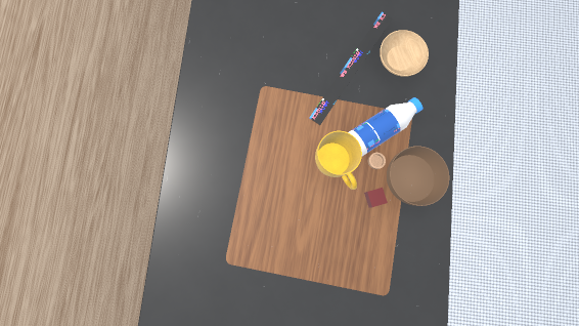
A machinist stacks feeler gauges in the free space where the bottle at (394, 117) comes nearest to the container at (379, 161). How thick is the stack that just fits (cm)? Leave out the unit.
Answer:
1.0
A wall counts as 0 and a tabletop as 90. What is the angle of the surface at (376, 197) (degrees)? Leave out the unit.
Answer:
90
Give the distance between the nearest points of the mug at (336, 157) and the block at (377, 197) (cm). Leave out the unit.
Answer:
2.9
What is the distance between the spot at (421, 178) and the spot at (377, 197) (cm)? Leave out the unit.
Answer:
10.5
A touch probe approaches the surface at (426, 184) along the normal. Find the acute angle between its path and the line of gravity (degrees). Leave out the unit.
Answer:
0
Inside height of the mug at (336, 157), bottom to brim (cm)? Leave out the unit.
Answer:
9.4
